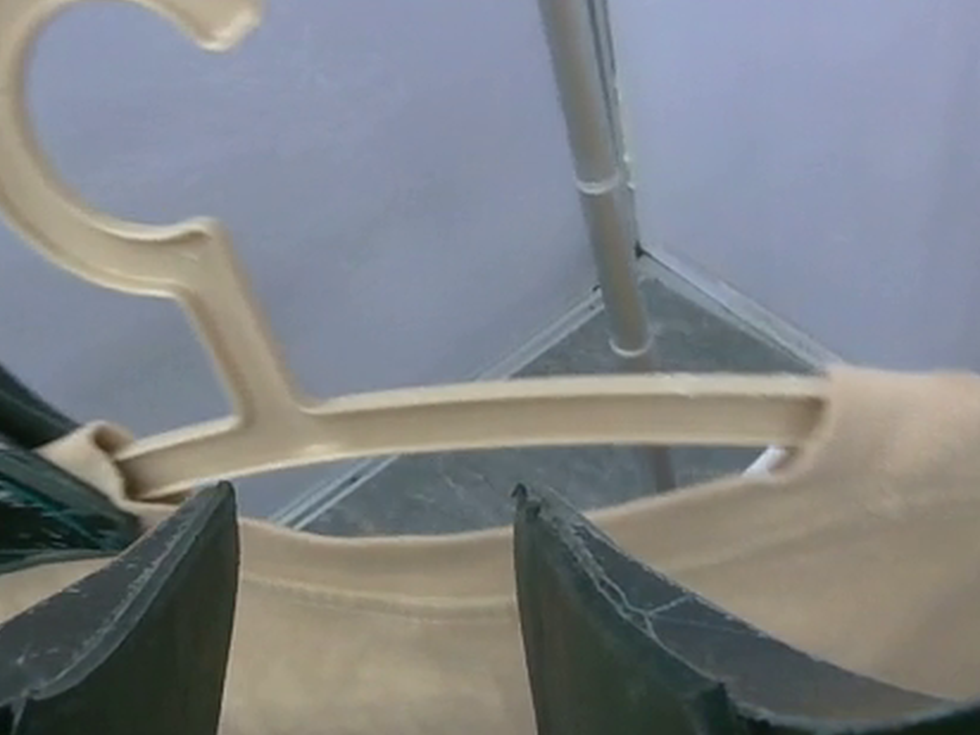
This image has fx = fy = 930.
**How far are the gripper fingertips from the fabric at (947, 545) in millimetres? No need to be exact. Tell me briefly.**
The fabric at (947, 545) lies roughly 134 millimeters from the fingertips.

